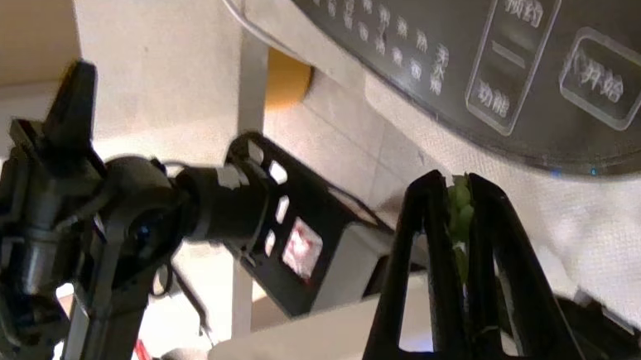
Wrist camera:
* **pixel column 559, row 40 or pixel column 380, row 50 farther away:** Pixel column 380, row 50
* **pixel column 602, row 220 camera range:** 33.1 centimetres
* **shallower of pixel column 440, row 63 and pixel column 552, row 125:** Pixel column 552, row 125
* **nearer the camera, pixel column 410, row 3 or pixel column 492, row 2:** Pixel column 492, row 2
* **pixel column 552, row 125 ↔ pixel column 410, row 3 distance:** 6.1 centimetres
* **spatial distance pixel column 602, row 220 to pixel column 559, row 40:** 24.4 centimetres
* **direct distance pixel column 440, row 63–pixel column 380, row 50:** 2.9 centimetres
